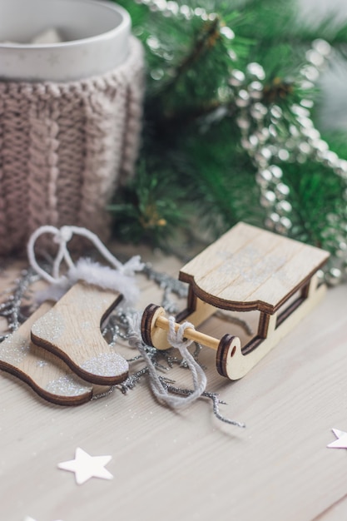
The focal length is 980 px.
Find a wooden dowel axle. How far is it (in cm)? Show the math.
Pixel: (189, 333)
Edge pixels: (156, 320), (218, 344)
Size in the image = √((218 - 156)² + (344 - 320)²) = 66 px
Real size ≈ 2.8 cm
Depth = focal length × real size / size in the image = 980 × 2.8 / 66 = 41.6 cm
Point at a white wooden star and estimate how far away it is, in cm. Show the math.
Pixel: (87, 466)
Edge pixels: (58, 463), (110, 472)
Size in the image = √((110 - 58)² + (472 - 463)²) = 53 px
Real size ≈ 2.0 cm
Depth = focal length × real size / size in the image = 980 × 2.0 / 53 = 37.0 cm
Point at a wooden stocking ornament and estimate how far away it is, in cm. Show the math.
Pixel: (82, 334)
Edge pixels: (65, 294), (106, 384)
Size in the image = √((106 - 65)² + (384 - 294)²) = 99 px
Real size ≈ 4.2 cm
Depth = focal length × real size / size in the image = 980 × 4.2 / 99 = 41.6 cm
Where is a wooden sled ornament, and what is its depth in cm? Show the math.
Pixel: (245, 289)
Edge pixels: (153, 345), (323, 250)
Size in the image = √((323 - 153)² + (345 - 250)²) = 195 px
Real size ≈ 8.5 cm
Depth = focal length × real size / size in the image = 980 × 8.5 / 195 = 42.7 cm
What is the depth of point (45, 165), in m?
0.465
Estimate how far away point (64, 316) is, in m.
0.428
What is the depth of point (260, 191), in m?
0.499
